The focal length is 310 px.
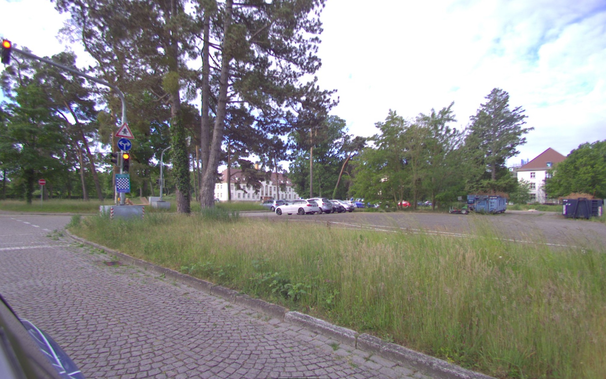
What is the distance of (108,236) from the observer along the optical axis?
10.3 meters

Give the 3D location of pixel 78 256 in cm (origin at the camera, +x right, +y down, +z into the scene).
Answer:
(-584, 177, 835)

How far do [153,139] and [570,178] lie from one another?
78251 mm

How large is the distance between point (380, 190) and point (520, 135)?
195 feet

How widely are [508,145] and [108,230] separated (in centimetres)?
8493

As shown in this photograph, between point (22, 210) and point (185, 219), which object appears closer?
point (185, 219)

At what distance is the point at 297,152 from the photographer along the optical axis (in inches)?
843

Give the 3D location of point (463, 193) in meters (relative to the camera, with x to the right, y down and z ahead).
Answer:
(14.97, 0.44, 28.52)

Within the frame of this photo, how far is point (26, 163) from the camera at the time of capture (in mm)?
37196

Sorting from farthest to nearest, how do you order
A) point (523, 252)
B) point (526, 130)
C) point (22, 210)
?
point (526, 130)
point (22, 210)
point (523, 252)

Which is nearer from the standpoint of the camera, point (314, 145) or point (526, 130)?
point (314, 145)

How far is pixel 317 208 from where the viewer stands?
95.2ft

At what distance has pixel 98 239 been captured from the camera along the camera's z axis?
10307 millimetres

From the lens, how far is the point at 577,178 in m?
60.8

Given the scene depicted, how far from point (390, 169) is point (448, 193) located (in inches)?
336

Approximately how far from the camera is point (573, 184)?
61.5 metres

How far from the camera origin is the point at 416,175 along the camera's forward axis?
28470 mm

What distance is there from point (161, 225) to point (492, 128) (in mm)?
87835

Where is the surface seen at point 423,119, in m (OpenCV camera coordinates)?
(12.37, -6.63, 31.12)

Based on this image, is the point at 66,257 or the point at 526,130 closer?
the point at 66,257

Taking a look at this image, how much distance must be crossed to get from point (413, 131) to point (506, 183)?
187ft

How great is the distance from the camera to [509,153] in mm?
75784

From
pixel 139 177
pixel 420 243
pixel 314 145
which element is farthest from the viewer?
pixel 139 177
